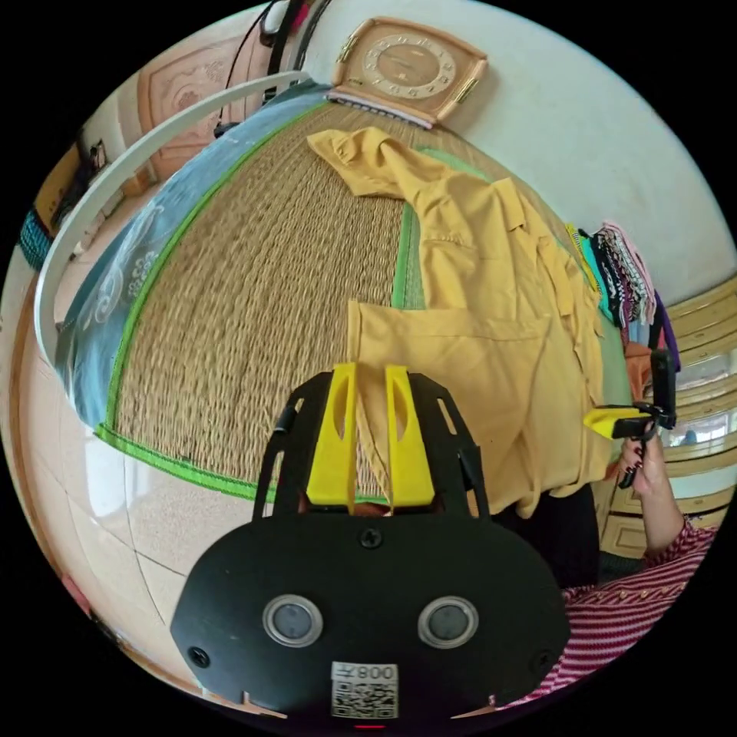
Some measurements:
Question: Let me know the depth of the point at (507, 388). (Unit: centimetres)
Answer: 29.9cm

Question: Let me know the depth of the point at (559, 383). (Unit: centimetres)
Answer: 36.4cm

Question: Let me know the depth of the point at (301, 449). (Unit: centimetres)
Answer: 7.5cm

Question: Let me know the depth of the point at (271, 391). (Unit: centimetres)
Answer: 21.6cm

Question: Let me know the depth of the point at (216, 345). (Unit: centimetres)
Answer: 20.3cm

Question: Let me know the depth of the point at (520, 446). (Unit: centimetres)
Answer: 29.4cm

